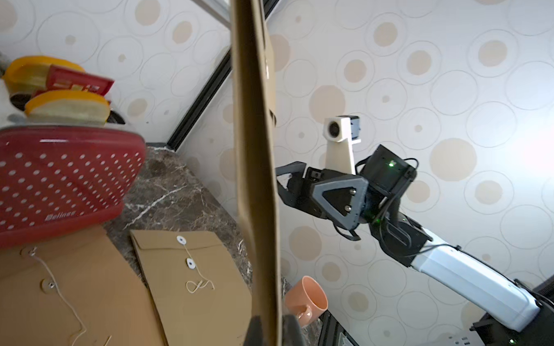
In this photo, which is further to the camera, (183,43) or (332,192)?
(183,43)

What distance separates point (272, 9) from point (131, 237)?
27.94 inches

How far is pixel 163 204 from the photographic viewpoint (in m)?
0.68

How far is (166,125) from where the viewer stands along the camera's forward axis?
89.3 centimetres

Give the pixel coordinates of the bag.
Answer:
(257, 140)

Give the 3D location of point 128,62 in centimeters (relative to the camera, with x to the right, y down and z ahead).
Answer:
(-34.2, -23.7, 62.8)

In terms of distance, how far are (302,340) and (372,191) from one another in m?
0.38

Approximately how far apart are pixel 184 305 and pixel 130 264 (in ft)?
0.40

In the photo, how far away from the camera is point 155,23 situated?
609 millimetres

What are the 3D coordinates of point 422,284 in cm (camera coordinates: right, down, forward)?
(40.2, 29.1, 77.1)

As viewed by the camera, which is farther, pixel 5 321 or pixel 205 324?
pixel 205 324

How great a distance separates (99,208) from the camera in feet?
1.58

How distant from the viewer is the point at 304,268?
0.88 meters

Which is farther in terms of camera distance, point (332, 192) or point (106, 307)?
point (106, 307)

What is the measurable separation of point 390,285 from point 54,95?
0.85 m

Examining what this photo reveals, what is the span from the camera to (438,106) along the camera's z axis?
0.72 metres

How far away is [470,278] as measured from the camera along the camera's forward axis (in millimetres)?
428

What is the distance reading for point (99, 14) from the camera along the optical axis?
1.667 ft
